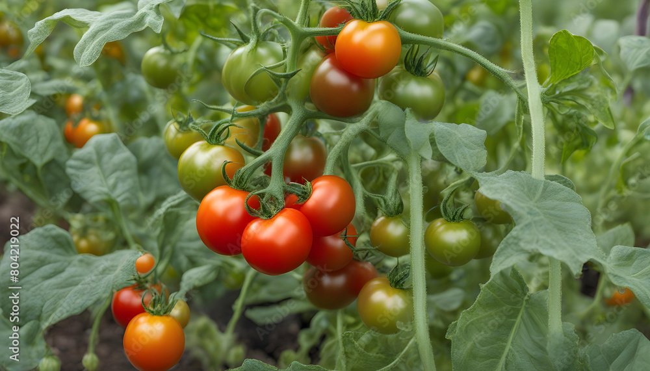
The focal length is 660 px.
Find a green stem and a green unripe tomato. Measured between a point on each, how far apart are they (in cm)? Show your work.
Green stem: pixel (464, 53), depth ≈ 43.7 cm
Green unripe tomato: pixel (414, 92), depth ≈ 44.7 cm
Offset in the image plane ≈ 4.0 cm
Depth offset = 44.7 - 43.7 = 1.0 cm
Straight-line distance = √(offset in the image plane² + depth offset²) = √(4.0² + 1.0²) = 4.1 cm
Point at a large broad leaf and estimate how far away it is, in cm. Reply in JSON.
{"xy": [541, 221], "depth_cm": 36.5}
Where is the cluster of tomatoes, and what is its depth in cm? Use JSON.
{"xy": [80, 123], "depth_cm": 68.7}
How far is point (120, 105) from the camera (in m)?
0.755
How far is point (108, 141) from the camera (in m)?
0.592
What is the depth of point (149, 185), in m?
0.670
